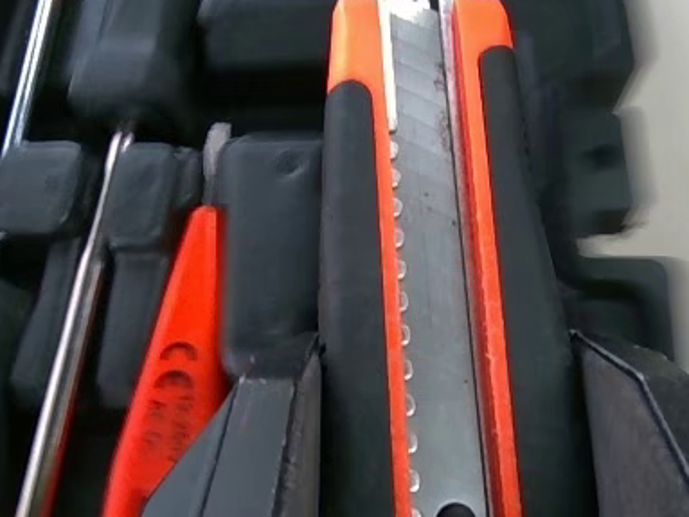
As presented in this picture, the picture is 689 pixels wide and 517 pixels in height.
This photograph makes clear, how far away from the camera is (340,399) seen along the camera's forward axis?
0.328 ft

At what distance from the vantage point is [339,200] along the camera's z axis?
118 millimetres

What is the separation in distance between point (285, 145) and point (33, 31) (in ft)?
0.233

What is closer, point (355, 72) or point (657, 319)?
point (657, 319)

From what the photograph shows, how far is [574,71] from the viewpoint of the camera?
0.122 m

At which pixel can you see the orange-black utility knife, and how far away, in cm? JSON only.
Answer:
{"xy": [416, 339], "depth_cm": 11.0}

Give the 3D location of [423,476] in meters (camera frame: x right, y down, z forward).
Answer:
(0.011, 0.030, 0.096)

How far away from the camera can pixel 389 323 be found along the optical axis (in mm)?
107

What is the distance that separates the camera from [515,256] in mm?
106

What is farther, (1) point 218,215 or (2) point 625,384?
(1) point 218,215

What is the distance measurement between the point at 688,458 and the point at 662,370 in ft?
0.068

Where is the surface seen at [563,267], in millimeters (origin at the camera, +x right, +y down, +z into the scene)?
(32, 1, 104)

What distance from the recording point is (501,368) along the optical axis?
0.101m

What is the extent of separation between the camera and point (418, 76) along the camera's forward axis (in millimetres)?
135

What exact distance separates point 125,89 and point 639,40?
0.309ft

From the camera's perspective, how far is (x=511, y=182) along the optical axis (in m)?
0.109

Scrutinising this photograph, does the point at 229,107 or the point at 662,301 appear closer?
the point at 662,301

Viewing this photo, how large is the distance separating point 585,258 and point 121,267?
0.079 m
